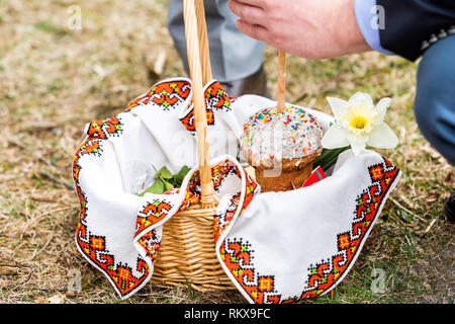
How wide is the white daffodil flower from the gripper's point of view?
About 85 mm.

